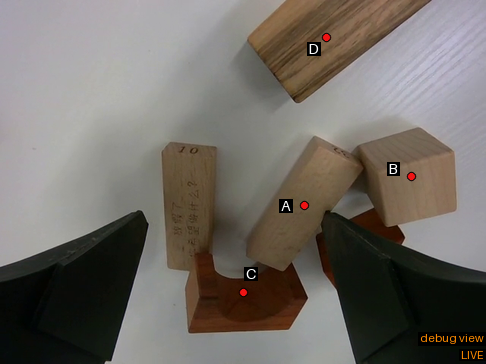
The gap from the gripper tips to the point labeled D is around 0.090 meters.
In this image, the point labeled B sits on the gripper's right.
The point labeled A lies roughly 0.036 meters from the fingertips.
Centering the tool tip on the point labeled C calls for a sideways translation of 0.005 meters right.
